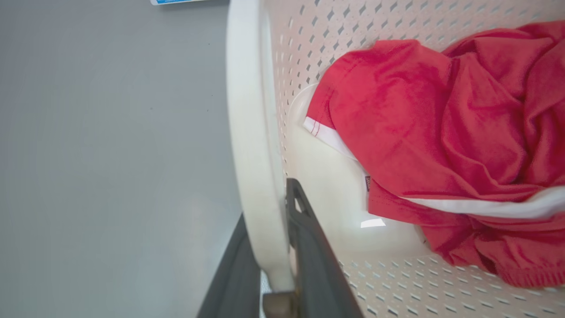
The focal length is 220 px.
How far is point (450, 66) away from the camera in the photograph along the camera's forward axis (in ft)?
0.589

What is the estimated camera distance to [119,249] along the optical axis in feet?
0.667

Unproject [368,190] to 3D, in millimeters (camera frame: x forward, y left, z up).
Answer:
(200, -80, -20)

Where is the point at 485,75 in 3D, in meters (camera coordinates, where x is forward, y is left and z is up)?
(0.164, -0.162, 0.075)

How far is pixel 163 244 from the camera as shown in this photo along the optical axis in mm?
207

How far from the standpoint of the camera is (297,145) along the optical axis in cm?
20.7

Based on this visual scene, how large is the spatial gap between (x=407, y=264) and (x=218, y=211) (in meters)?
0.177

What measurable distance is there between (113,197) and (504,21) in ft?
1.246

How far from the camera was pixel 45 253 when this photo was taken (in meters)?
0.198

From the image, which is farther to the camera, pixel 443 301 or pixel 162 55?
pixel 162 55

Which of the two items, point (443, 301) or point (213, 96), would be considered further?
point (213, 96)

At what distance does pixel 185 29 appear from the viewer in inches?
9.28

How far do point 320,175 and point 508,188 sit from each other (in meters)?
0.141

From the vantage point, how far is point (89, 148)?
8.38 inches

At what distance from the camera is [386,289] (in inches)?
6.16

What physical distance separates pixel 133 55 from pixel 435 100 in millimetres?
302

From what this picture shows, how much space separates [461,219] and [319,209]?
120mm

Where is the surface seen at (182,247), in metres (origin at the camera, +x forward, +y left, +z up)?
(0.208, 0.096, -0.076)

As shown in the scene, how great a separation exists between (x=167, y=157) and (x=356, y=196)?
190mm

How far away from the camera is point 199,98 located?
0.750ft
